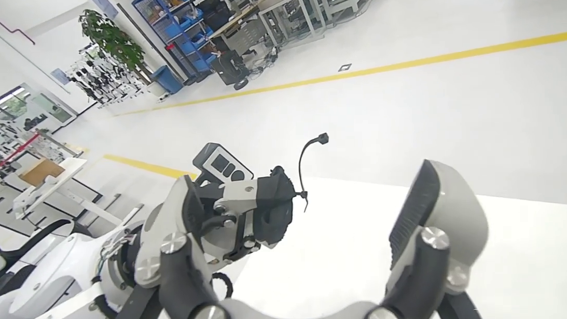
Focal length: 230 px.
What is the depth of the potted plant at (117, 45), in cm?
433.7
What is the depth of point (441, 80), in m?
1.649
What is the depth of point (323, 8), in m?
3.487
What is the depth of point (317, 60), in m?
2.898
